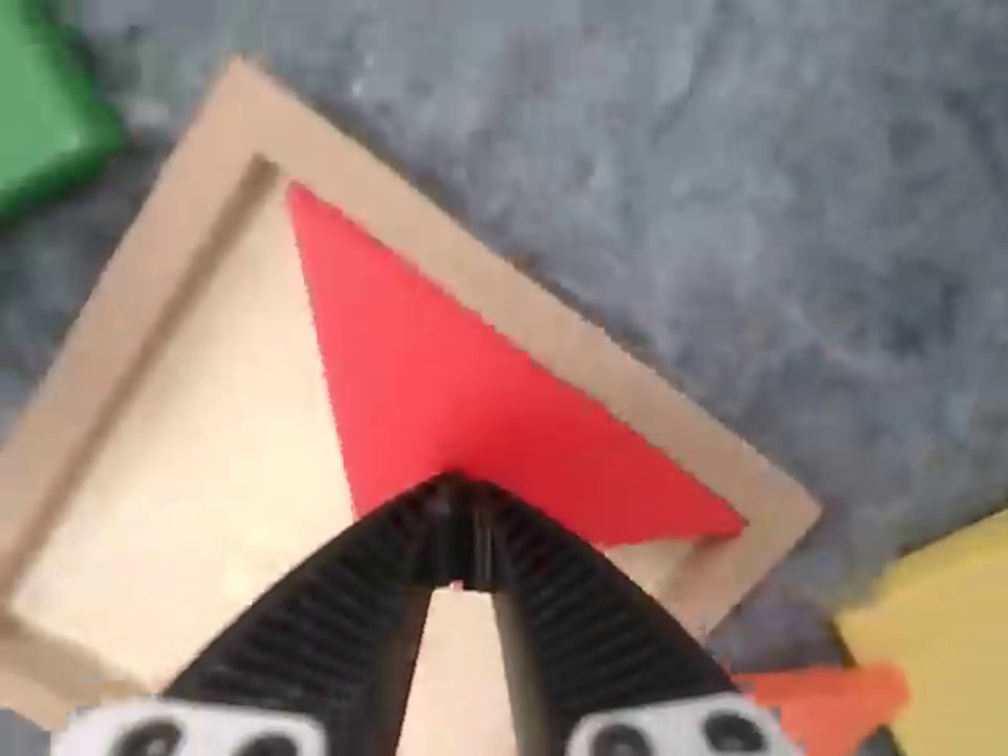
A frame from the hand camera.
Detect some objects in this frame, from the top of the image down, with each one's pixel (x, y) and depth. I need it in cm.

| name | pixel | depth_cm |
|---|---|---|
| green block | [55, 134] | 10.7 |
| wooden tray | [178, 455] | 12.4 |
| yellow block | [939, 615] | 13.3 |
| orange block | [822, 711] | 13.5 |

